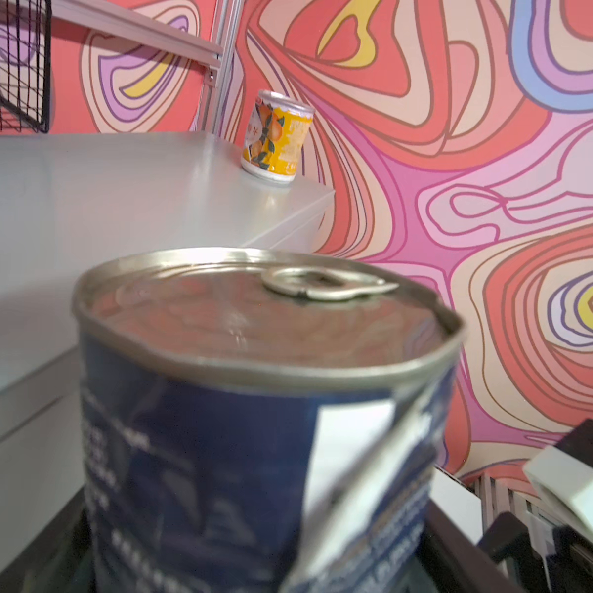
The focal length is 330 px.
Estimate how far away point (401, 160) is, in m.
0.512
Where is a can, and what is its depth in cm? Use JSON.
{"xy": [279, 122], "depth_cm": 34.1}
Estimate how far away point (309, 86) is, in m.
0.552
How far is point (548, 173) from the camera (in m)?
0.430
